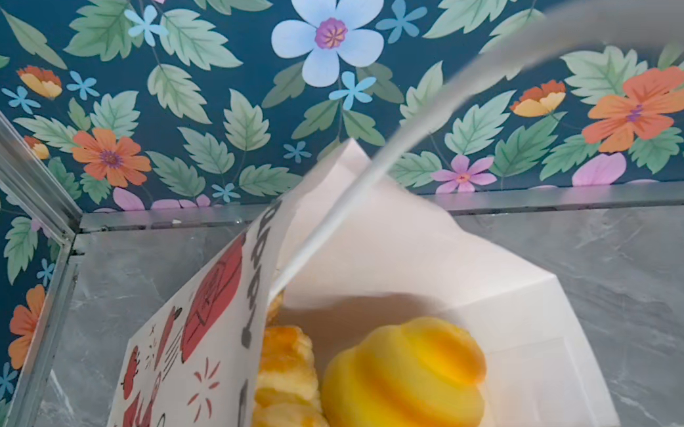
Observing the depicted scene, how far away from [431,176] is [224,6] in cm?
26.1

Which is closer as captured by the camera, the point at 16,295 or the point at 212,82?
the point at 212,82

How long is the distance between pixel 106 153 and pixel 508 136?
15.85 inches

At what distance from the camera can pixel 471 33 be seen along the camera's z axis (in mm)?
377

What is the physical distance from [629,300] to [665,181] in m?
0.146

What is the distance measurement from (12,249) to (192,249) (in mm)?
214

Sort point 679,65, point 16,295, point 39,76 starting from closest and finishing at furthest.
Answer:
point 39,76, point 679,65, point 16,295

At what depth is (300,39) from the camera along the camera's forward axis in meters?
0.365

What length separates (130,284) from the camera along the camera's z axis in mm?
440

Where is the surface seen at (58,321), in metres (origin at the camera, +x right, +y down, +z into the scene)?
(-0.318, 0.112, 0.432)

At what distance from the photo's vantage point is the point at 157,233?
1.563 feet

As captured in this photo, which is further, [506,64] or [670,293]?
[670,293]

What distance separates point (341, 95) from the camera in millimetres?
409

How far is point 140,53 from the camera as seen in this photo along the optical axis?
358mm

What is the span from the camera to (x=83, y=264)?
456 millimetres

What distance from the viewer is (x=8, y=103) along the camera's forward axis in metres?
0.385

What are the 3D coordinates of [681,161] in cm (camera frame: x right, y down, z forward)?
(30.2, -4.1, 49.0)

